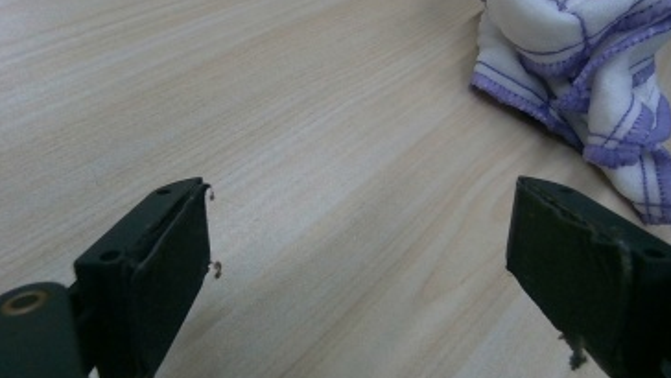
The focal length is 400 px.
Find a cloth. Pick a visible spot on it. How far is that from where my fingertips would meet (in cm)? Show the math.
Where the fingertips would meet: pixel (362, 196), depth ≈ 11.4 cm
Cloth: pixel (587, 50), depth ≈ 16.5 cm
Forward = object depth − fingertip depth = 16.5 − 11.4 = 5.1 cm
Right of the fingertips ≈ 9.8 cm
Down from the fingertips ≈ -5.7 cm
Distance = √(forward² + right² + down²) = √(5.1² + 9.8² + (-5.7)²) = 12.4 cm
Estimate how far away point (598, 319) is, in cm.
6.6
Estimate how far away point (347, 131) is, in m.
0.160
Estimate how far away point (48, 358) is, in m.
0.050
